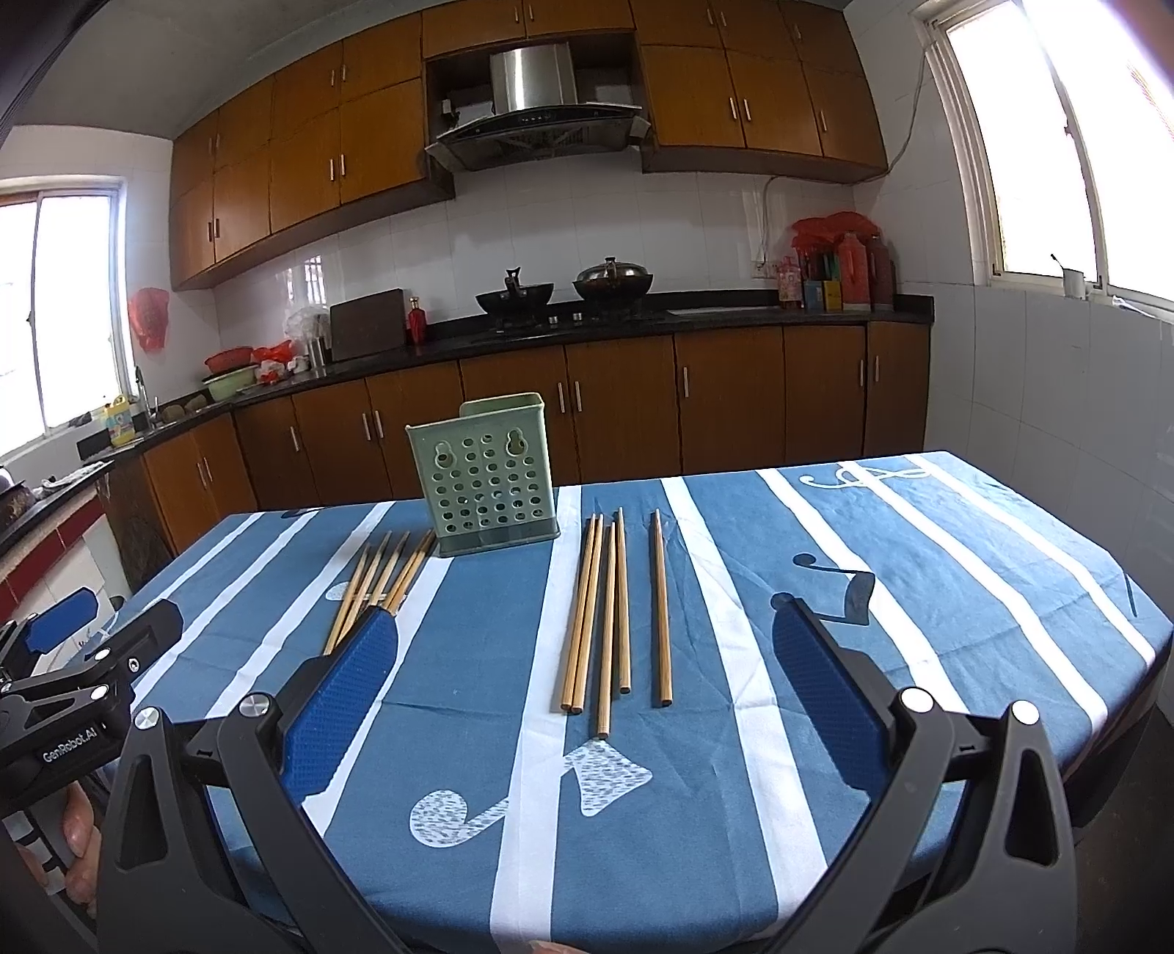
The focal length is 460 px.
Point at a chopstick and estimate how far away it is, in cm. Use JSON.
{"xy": [658, 534], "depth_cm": 44.6}
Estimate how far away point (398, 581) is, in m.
0.408
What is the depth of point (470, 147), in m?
1.435
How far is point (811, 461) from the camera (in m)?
1.663
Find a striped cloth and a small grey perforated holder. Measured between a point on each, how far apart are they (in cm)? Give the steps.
Striped cloth: pixel (475, 813), depth ~ 19.0 cm
Small grey perforated holder: pixel (483, 465), depth ~ 42.9 cm
Offset across the image ~ 19.6 cm
Depth offset = 42.9 - 19.0 = 23.9 cm
Total distance = sqrt(offset across the image**2 + depth offset**2) = sqrt(19.6**2 + 23.9**2) = 30.9 cm
